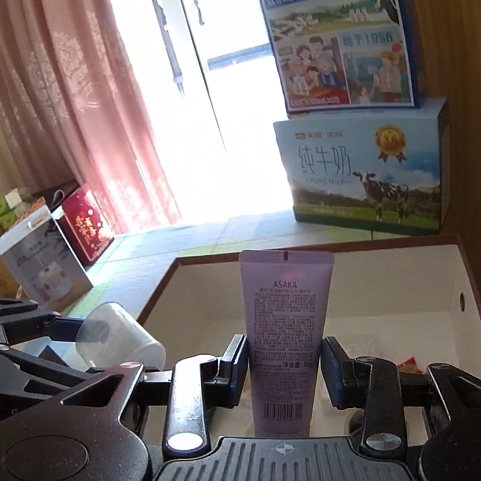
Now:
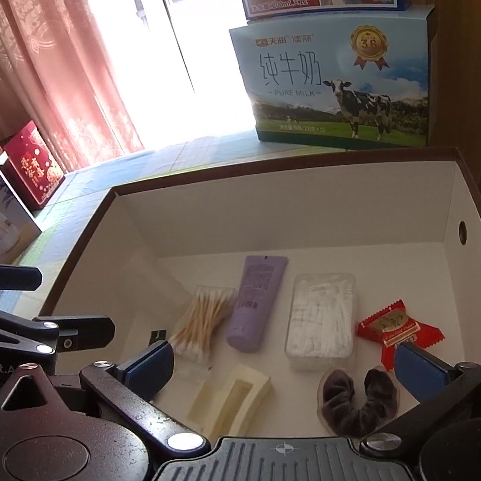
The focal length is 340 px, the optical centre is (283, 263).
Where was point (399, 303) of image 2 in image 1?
[411, 360]
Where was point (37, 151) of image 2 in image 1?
[91, 212]
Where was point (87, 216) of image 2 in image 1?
[139, 277]
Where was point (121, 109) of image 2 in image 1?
[161, 175]
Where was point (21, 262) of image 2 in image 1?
[72, 311]
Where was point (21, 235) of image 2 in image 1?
[74, 287]
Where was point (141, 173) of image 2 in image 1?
[189, 243]
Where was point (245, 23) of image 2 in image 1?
[285, 117]
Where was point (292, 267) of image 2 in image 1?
[325, 332]
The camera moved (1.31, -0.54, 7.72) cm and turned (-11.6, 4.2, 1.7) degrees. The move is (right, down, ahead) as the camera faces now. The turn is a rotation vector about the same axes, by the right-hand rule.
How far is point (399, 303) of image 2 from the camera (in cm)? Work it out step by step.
Match in image 1: (411, 360)
Lens distortion: too large to triangulate
Depth by eye ≈ 29.2 cm
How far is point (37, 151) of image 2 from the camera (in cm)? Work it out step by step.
Match in image 1: (91, 212)
Lens distortion: too large to triangulate
Depth by eye ≈ 54.8 cm
